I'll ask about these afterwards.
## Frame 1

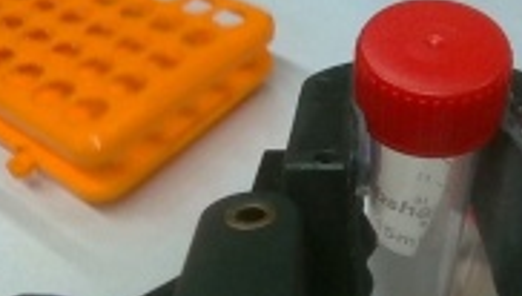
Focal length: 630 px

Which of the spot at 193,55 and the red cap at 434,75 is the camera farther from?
the spot at 193,55
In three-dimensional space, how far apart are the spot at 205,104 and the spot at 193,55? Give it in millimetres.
28 millimeters
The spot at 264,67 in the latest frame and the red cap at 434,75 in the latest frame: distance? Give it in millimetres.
268 millimeters
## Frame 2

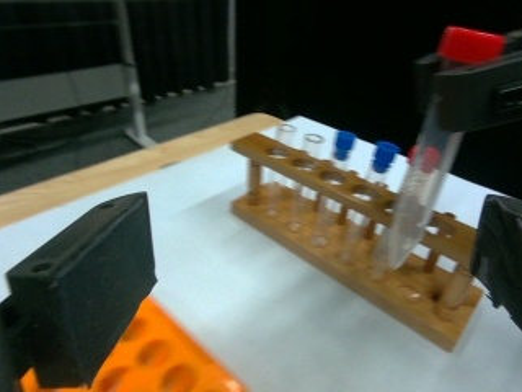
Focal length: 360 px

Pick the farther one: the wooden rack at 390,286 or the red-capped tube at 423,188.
the wooden rack
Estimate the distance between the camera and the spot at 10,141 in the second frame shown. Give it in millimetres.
1808 millimeters
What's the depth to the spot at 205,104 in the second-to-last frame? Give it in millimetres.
317 millimeters
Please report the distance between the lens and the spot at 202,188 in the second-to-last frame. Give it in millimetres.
305 millimeters
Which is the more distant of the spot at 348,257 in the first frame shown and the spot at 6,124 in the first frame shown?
the spot at 6,124 in the first frame shown
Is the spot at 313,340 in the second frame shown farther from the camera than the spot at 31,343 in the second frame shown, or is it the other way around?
the spot at 313,340 in the second frame shown
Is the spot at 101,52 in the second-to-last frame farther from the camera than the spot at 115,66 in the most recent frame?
nope
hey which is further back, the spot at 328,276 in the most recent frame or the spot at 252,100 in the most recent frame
the spot at 252,100 in the most recent frame
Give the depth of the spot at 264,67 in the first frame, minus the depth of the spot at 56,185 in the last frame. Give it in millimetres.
-116 millimeters
